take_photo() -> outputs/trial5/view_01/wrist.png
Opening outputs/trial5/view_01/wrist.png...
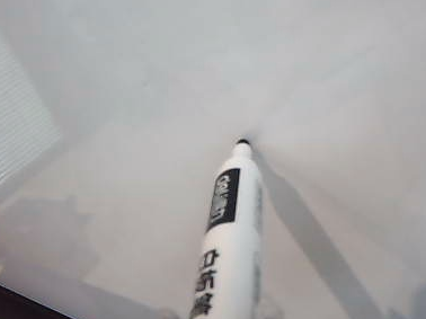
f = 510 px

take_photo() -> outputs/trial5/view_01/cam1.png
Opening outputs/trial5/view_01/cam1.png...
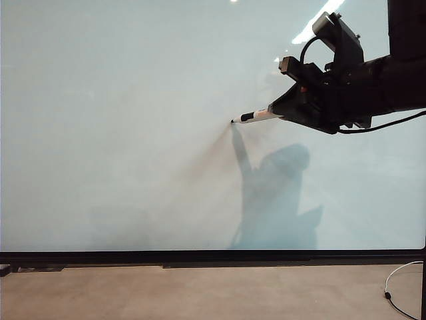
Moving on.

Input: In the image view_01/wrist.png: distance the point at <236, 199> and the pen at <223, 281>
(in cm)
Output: 3.4 cm
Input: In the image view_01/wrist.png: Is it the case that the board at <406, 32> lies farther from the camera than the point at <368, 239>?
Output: no
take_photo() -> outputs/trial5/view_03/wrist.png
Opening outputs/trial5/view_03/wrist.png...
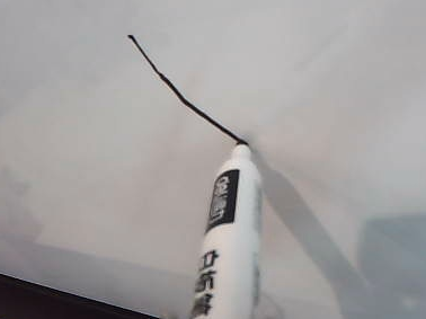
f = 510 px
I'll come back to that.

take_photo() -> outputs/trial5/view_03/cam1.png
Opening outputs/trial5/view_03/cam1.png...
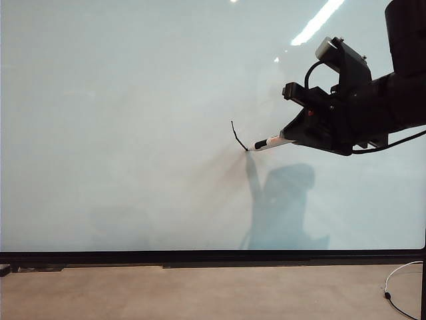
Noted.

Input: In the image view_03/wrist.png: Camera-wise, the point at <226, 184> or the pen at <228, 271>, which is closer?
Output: the pen at <228, 271>
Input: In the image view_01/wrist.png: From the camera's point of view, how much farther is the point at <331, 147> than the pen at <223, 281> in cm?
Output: 5.0 cm
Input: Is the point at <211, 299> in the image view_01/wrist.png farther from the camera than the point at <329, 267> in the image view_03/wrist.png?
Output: no
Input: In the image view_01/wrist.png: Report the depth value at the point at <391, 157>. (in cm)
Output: 15.2 cm
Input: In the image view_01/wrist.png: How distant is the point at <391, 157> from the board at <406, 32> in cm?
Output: 4.1 cm
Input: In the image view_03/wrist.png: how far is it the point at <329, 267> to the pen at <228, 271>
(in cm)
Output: 11.6 cm
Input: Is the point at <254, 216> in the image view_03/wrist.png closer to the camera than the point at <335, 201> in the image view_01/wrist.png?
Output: yes
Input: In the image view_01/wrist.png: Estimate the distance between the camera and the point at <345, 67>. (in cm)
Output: 14.4 cm
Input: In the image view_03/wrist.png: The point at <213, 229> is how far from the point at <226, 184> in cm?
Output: 2.0 cm
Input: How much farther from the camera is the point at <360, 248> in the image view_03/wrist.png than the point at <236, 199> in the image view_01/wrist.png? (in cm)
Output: 5.4 cm
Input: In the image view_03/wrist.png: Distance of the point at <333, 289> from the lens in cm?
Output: 23.1 cm
